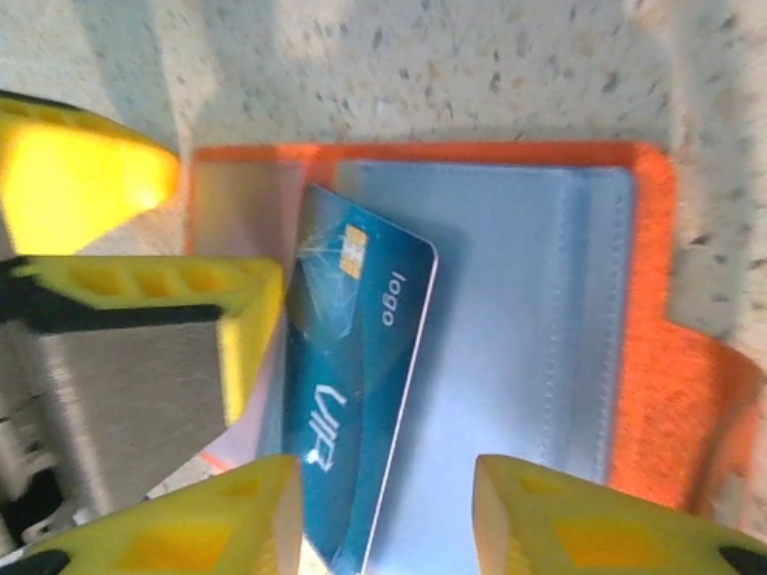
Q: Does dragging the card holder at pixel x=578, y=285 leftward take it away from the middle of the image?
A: No.
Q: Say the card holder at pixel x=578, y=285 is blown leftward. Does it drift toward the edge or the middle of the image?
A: The middle.
